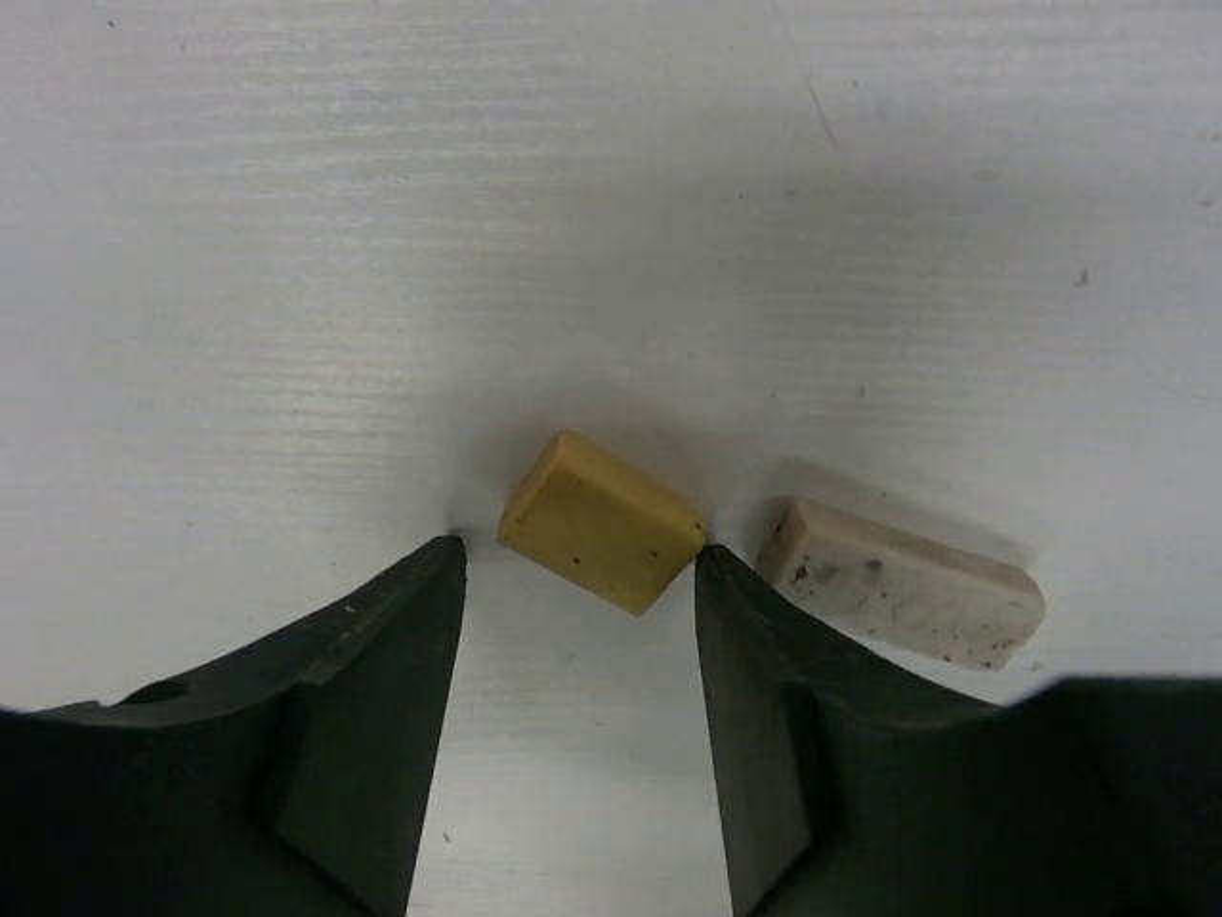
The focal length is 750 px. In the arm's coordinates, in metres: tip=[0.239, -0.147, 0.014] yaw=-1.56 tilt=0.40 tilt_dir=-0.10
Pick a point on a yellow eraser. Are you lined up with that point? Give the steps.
Yellow eraser: pixel (587, 516)
Spot straight below the gripper: (576, 555)
Offset right in the image ~ 0.002 m
Offset up in the image ~ 0.015 m
Image right, in the arm's axes = (cos(yaw), sin(yaw)) = (cos(-1.56), sin(-1.56)) = (0.011, -1.000)
Image up, in the arm's axes = (-sin(yaw), cos(yaw)) = (1.000, 0.011)
Move = offset right * image right + offset up * image up = 0.002 * (0.011, -1.000) + 0.015 * (1.000, 0.011) = (0.015, -0.002) m
Target = tip + move = (0.239, -0.147) + (0.015, -0.002) = (0.254, -0.149) m
Length of the move = sqrt(0.015**2 + (-0.002)**2) = 0.015 m
Lined up (within 0.02 m)? 0.015 < 0.02, so yes
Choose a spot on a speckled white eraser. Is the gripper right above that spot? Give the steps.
Speckled white eraser: pixel (892, 587)
Spot straight below the gripper: (576, 555)
Offset right in the image ~ 0.060 m
Offset up in the image ~ -0.002 m
Image right, in the arm's axes = (cos(yaw), sin(yaw)) = (cos(-1.56), sin(-1.56)) = (0.011, -1.000)
Image up, in the arm's axes = (-sin(yaw), cos(yaw)) = (1.000, 0.011)
Move = offset right * image right + offset up * image up = 0.060 * (0.011, -1.000) + (-0.002) * (1.000, 0.011) = (-0.001, -0.060) m
Target = tip + move = (0.239, -0.147) + (-0.001, -0.060) = (0.238, -0.207) m
Length of the move = sqrt((-0.001)**2 + (-0.060)**2) = 0.060 m
Lined up (within 0.02 m)? 0.060 >= 0.02, so no
